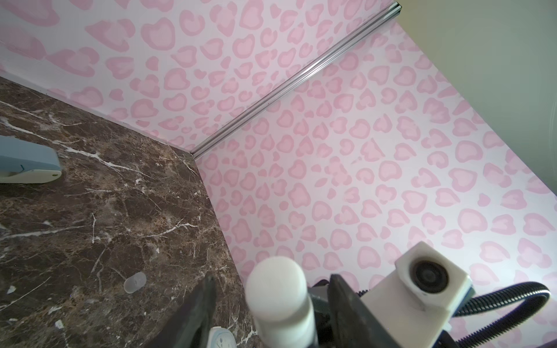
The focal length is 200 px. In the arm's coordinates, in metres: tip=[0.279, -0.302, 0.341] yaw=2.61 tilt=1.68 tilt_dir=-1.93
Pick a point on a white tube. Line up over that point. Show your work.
White tube: pixel (276, 286)
Spot straight below the gripper: below the picture
Error right in the picture ≈ -0.012 m
Error up in the picture ≈ -0.017 m, after correcting for the viewing angle (in raw pixels, the point is above the landing spot)
Picture right, in the arm's axes = (cos(yaw), sin(yaw)) = (cos(2.61), sin(2.61)) = (-0.862, 0.507)
Picture up, in the arm's axes = (-sin(yaw), cos(yaw)) = (-0.507, -0.862)
Move = error right × picture right + error up × picture up = -0.012 × (-0.862, 0.507) + (-0.017) × (-0.507, -0.862) = (0.019, 0.009) m
Target = tip + move = (0.279, -0.302) + (0.019, 0.009) = (0.298, -0.293) m
Distance to move = √(0.019² + 0.009²) = 0.021 m
Lined up already (within 0.02 m)? 0.021 ≥ 0.02, so no
